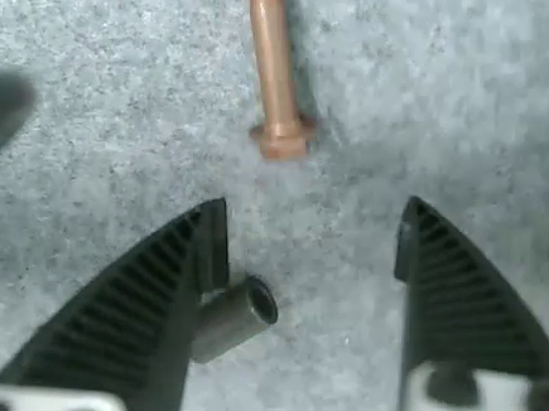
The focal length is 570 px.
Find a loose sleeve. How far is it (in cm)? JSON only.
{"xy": [236, 314], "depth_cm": 19.8}
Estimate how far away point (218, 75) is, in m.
0.173
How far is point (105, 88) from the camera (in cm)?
17.7
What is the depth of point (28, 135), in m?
0.185
